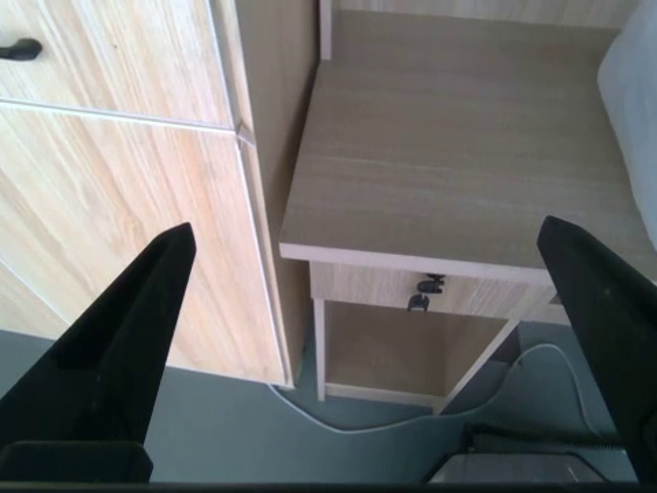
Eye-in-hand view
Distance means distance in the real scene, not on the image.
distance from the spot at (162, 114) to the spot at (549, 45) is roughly 57.4 cm
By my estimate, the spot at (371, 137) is 54.5 cm from the camera.
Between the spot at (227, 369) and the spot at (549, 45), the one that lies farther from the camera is the spot at (227, 369).
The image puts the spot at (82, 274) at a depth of 67.5 cm.
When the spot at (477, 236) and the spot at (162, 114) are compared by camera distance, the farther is the spot at (477, 236).
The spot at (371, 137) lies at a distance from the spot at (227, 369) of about 61.8 cm.
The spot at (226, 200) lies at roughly 47.4 cm from the camera.
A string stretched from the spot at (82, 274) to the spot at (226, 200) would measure 34.5 cm.
